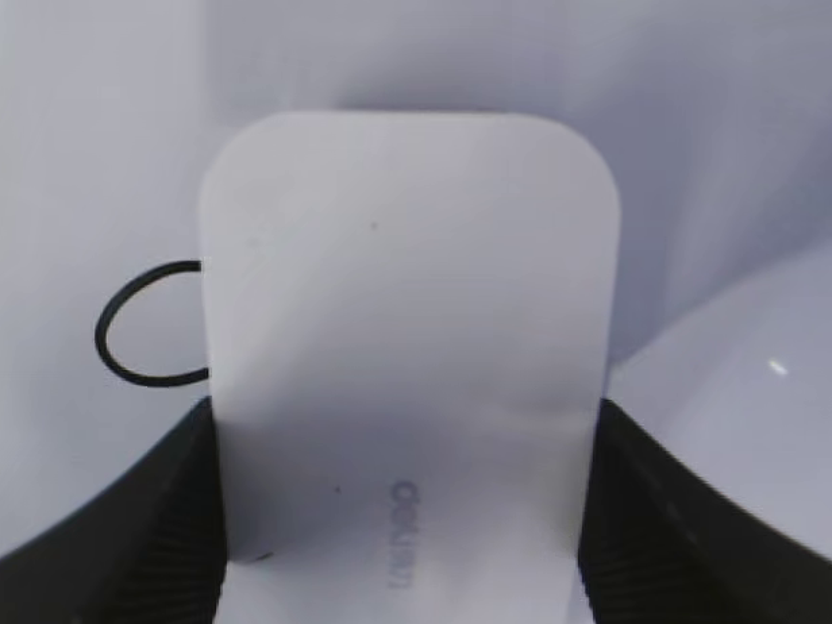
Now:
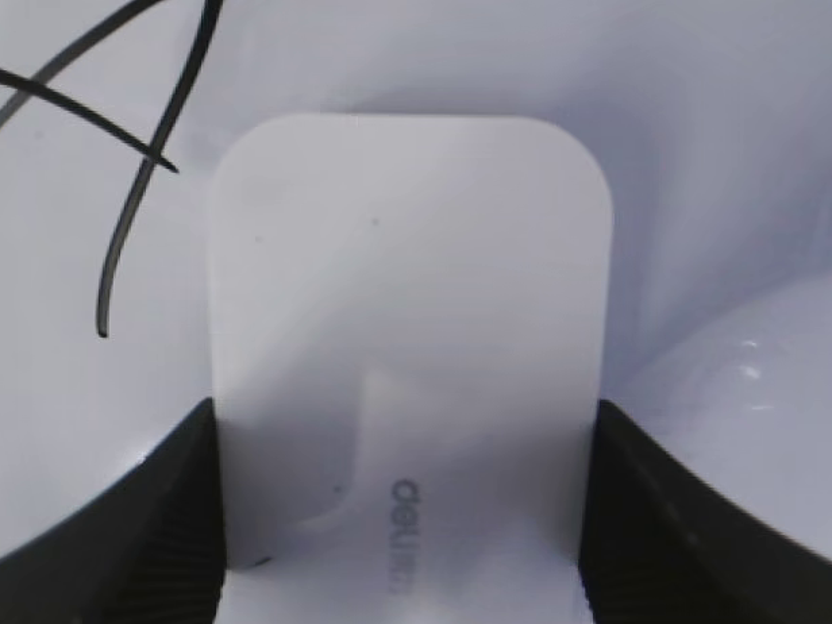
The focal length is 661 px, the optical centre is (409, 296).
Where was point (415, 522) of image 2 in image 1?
moved
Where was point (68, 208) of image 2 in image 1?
out of view
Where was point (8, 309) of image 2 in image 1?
out of view
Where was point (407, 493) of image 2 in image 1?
moved
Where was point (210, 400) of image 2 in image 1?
on the gripper
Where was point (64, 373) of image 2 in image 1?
out of view
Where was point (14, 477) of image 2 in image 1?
out of view
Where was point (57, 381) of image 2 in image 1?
out of view
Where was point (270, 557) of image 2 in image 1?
moved
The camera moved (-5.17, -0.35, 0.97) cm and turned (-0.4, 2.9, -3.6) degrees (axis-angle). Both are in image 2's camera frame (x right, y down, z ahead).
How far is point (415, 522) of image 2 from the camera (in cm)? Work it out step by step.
Match in image 1: it moved, so can't triangulate
Depth by eye ≈ 11.0 cm
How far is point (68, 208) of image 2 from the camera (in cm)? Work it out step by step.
Match in image 1: out of view, so can't triangulate
Depth by eye ≈ 12.5 cm
